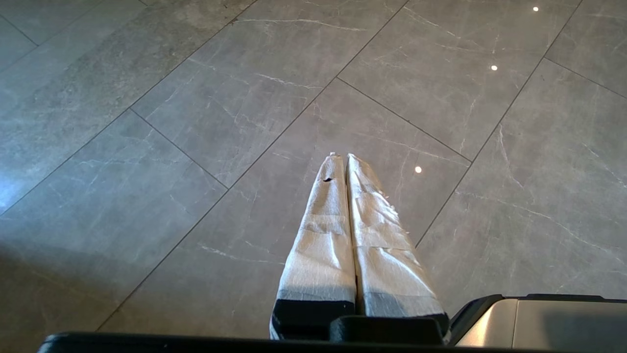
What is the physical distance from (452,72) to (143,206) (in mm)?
850

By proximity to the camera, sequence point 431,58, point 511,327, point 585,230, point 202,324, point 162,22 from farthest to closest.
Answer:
point 162,22 > point 431,58 > point 585,230 > point 202,324 > point 511,327

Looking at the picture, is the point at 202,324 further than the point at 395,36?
No

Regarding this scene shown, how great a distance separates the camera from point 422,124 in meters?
0.794

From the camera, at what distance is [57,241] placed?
0.704 metres

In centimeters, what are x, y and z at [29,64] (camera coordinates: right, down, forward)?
(-80.1, -33.0, 90.1)

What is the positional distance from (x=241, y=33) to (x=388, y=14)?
436mm

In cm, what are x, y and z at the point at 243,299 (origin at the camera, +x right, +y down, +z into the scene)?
(-14.0, 24.2, 64.8)

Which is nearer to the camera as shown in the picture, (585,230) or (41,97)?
(585,230)

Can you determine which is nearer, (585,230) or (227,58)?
(585,230)

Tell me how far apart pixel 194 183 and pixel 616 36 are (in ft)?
3.983

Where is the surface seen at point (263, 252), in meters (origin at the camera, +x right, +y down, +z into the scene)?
(-0.103, 0.152, 0.683)

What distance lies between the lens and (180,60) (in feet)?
2.924

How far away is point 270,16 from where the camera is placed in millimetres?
947

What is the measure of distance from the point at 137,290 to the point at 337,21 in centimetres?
86.8

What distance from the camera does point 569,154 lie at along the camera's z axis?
752 mm

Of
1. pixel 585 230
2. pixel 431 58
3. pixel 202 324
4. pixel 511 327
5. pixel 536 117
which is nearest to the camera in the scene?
pixel 511 327

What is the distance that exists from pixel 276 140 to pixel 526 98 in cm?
65.6

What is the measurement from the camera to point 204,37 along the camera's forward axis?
0.921 meters

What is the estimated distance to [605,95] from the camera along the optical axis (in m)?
0.813

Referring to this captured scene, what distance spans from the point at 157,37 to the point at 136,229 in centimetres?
57.2

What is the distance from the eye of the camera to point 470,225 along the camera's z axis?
2.277 ft

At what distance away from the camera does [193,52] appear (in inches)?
35.48
